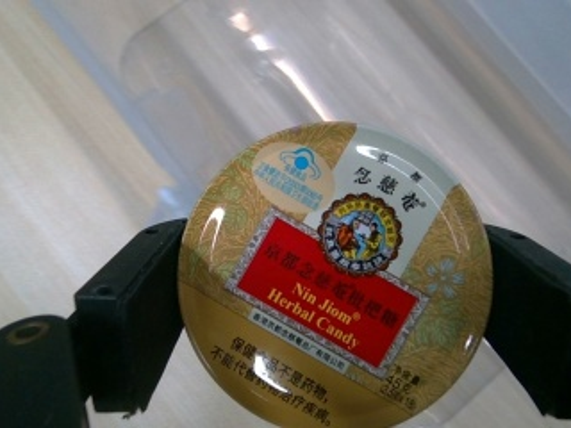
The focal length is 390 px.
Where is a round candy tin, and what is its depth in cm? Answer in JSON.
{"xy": [334, 259], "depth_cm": 7.4}
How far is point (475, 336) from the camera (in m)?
0.073
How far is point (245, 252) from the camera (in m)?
0.074
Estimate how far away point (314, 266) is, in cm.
7.4
